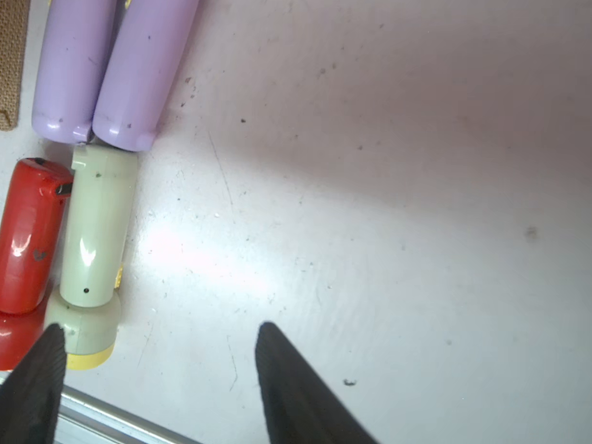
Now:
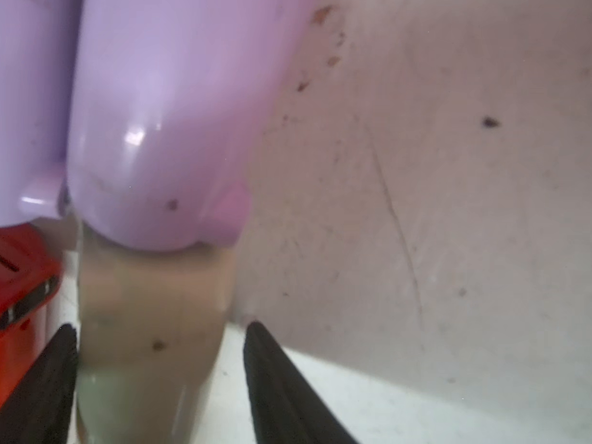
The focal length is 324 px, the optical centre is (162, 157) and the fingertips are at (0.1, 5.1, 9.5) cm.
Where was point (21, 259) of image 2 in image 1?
[60, 172]
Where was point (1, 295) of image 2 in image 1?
[58, 179]
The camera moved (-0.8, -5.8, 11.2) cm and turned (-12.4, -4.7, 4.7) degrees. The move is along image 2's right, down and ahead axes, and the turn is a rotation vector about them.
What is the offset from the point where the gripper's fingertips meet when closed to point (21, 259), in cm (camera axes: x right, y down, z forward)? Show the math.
In image 1: (60, 172)
Lens distortion: small
Corrected for the turn = (60, 172) rotated by (12.4, 4.7, -4.7) degrees = (86, 109)
Shift in y = 109 - 259 = -150 px
Pixels from centre = 109 - 157 = -48 px
Depth = (focal length * move down - pixels from centre * move ahead) / shift = (324 * (-5.8) - (-48) * 11.2) / (-150) = (-1879.2 - (-537.6)) / (-150) = -1341.6 / (-150) = 8.9 cm
Right of the camera ≈ -3.9 cm
Down from the camera ≈ 2.6 cm
Offset = (right, down, depth) - fingertips = (-3.9, 2.6, 8.9) - (0.1, 5.1, 9.5) = (-4.0, -2.5, -0.6) cm
Would closing now pinch that exact spot? no
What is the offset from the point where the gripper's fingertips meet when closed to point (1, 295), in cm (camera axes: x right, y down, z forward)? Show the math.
In image 1: (58, 179)
Lens distortion: small
Corrected for the turn = (58, 179) rotated by (12.4, 4.7, -4.7) degrees = (85, 116)
Shift in y = 116 - 295 = -179 px
Pixels from centre = 116 - 157 = -41 px
Depth = (focal length * move down - pixels from centre * move ahead) / shift = (324 * (-5.8) - (-41) * 11.2) / (-179) = (-1879.2 - (-459.2)) / (-179) = -1420 / (-179) = 7.9 cm
Right of the camera ≈ -3.9 cm
Down from the camera ≈ 3.2 cm
Offset = (right, down, depth) - fingertips = (-3.9, 3.2, 7.9) - (0.1, 5.1, 9.5) = (-4.0, -1.9, -1.6) cm
Would closing now pinch that exact spot? no
